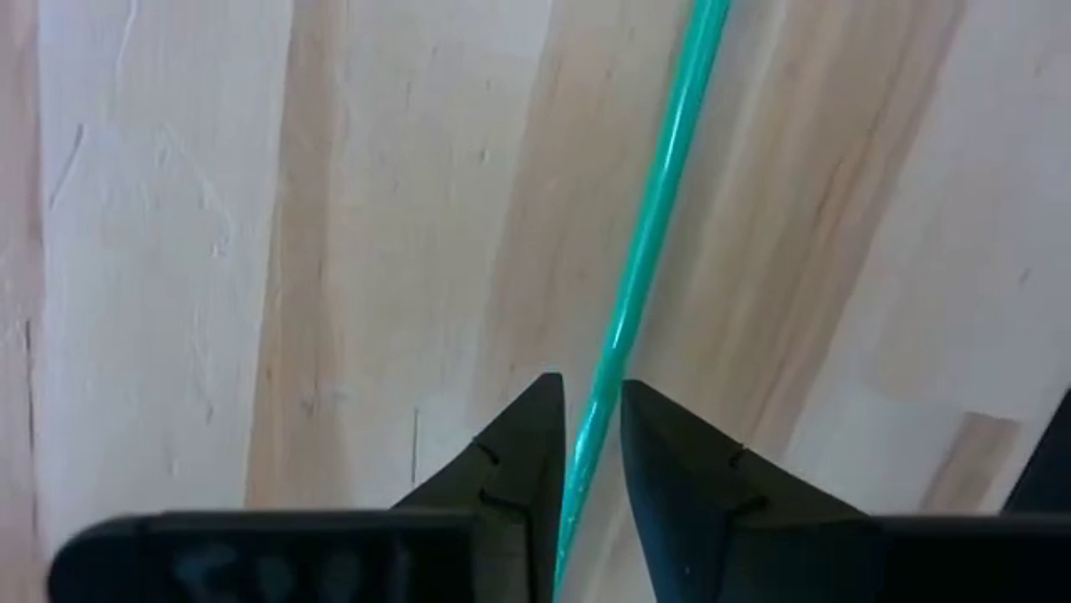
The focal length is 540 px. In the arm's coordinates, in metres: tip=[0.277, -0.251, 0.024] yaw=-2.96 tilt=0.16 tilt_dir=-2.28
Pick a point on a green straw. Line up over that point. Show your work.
Green straw: pixel (645, 277)
Spot straight below the gripper: (577, 375)
Gap right in the image ~ 0.013 m
Gap up in the image ~ 0.023 m
Image right, in the arm's axes = (cos(yaw), sin(yaw)) = (cos(-2.96), sin(-2.96)) = (-0.984, -0.181)
Image up, in the arm's axes = (-sin(yaw), cos(yaw)) = (0.181, -0.984)
Move = gap right * image right + gap up * image up = 0.013 * (-0.984, -0.181) + 0.023 * (0.181, -0.984) = (-0.009, -0.025) m
Target = tip + move = (0.277, -0.251) + (-0.009, -0.025) = (0.268, -0.276) m
Distance to move = sqrt((-0.009)**2 + (-0.025)**2) = 0.027 m
Lined up before moving (within 0.02 m)? 0.027 >= 0.02, so no
